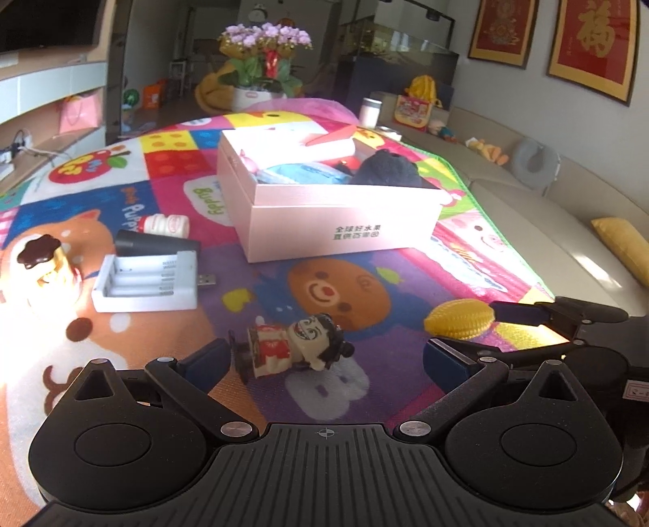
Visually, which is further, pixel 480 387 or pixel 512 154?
pixel 512 154

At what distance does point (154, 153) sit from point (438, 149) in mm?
1496

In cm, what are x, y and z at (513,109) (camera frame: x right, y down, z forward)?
(137.1, -115.0, 167.6)

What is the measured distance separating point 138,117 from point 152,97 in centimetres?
88.2

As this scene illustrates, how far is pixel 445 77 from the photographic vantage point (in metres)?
2.230

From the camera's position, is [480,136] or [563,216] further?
[480,136]

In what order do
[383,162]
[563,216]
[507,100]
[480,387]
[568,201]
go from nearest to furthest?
[480,387], [383,162], [563,216], [568,201], [507,100]

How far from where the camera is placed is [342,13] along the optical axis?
3778mm

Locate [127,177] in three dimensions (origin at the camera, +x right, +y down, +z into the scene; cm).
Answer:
(-26.7, -12.2, 33.6)

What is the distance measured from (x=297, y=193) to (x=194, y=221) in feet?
0.405

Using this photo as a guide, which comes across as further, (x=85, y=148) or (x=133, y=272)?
(x=85, y=148)

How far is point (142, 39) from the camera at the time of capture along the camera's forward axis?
2.490m

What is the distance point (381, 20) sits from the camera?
2823 millimetres

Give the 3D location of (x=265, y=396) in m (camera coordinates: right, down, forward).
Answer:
(-0.033, 0.071, 0.153)

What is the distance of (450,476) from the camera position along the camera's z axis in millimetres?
44

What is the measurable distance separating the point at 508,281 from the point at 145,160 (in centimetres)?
54.6

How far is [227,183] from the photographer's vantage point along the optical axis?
0.300 m

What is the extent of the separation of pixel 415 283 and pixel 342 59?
103.43 inches

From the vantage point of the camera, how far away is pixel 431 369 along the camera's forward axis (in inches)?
4.79

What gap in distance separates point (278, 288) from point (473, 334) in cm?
15.1

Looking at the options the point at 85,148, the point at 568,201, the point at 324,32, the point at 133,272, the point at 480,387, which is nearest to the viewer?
the point at 480,387

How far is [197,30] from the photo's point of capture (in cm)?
402.3

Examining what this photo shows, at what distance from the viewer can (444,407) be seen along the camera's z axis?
6.8cm
